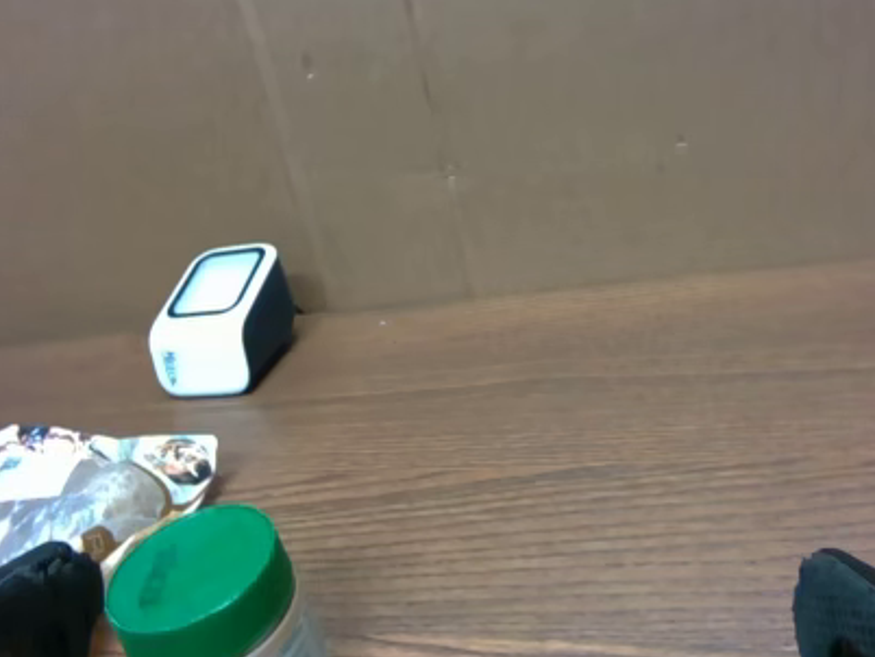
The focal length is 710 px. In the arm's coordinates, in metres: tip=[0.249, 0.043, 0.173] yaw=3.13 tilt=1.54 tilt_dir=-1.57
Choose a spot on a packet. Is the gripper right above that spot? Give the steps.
Packet: pixel (62, 486)
Where the gripper would land: below the picture
Gap right in the picture ≈ -0.262 m
Gap up in the picture ≈ 0.247 m
Picture right, in the arm's axes = (cos(yaw), sin(yaw)) = (cos(3.13), sin(3.13)) = (-1.000, 0.012)
Picture up, in the arm's axes = (-sin(yaw), cos(yaw)) = (-0.012, -1.000)
Move = gap right × picture right + gap up × picture up = -0.262 × (-1.000, 0.012) + 0.247 × (-0.012, -1.000) = (0.259, -0.250) m
Goal = tip + move = (0.249, 0.043) + (0.259, -0.250) = (0.508, -0.207) m
Distance to move = √(0.259² + (-0.250)²) = 0.360 m
Lined up (within 0.02 m)? 0.360 ≥ 0.02, so no
